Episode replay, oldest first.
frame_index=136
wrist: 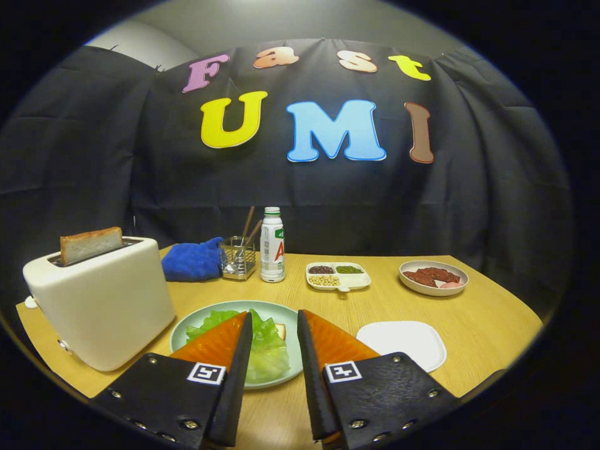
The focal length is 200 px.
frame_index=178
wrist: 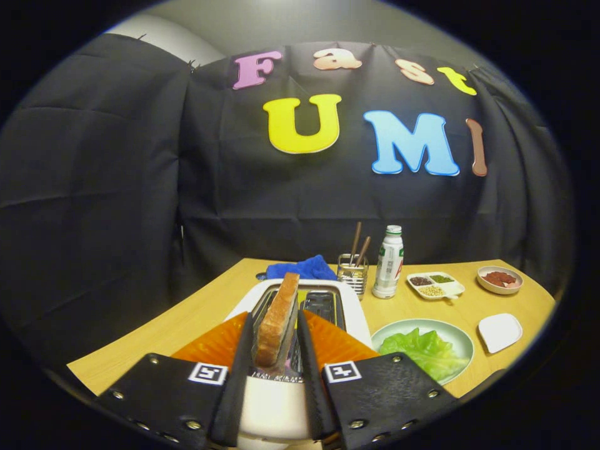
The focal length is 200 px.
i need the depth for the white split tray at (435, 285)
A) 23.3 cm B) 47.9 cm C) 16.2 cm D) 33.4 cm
B
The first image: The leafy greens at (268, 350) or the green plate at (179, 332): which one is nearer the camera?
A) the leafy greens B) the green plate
A
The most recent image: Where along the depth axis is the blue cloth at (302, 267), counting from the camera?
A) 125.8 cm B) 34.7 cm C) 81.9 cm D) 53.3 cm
D
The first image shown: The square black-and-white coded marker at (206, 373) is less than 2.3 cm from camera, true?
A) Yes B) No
B
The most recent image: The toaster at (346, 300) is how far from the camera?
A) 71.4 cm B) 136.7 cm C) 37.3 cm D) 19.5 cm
D
